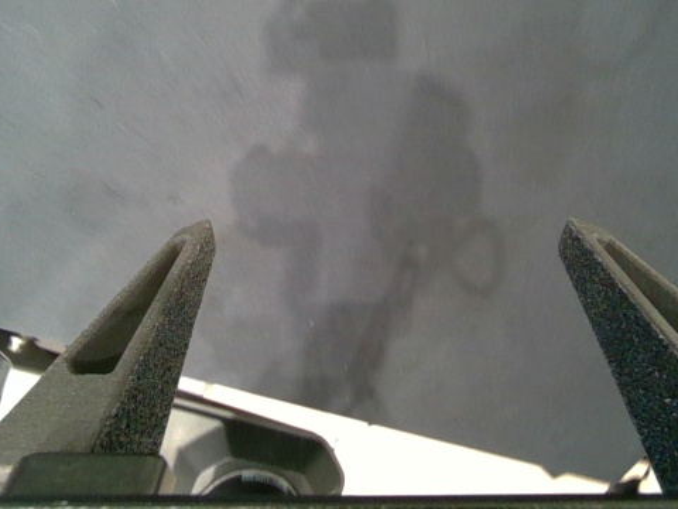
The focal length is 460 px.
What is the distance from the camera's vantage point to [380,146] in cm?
23.6

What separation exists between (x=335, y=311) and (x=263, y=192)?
0.09 metres

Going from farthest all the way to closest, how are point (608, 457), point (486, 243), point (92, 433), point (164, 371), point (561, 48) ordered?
point (608, 457) > point (486, 243) > point (561, 48) > point (164, 371) > point (92, 433)

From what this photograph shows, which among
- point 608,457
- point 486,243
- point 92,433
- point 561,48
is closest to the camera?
point 92,433

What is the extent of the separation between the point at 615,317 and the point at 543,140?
162 millimetres

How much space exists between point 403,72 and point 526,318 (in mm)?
169

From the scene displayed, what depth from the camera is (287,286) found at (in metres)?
0.28

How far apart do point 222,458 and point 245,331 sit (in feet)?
0.49

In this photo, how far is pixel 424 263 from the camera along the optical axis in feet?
0.88

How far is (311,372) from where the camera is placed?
307 mm

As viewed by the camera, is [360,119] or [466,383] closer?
[360,119]

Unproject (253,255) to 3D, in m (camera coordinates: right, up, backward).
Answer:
(-0.049, 0.000, -0.266)

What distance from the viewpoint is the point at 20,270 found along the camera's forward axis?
0.882 ft

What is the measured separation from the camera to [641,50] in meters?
0.22

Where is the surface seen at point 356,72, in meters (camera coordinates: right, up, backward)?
(0.008, 0.087, -0.220)

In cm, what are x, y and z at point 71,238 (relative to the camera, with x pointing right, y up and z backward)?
(-15.1, 0.9, -25.9)

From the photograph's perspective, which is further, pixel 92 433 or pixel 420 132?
pixel 420 132

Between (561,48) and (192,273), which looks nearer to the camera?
(192,273)

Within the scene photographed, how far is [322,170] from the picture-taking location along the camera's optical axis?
0.795 feet

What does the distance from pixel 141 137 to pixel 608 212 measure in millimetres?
255

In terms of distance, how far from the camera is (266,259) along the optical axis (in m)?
0.27

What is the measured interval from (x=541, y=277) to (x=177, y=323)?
0.23m

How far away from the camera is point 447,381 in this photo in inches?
12.27
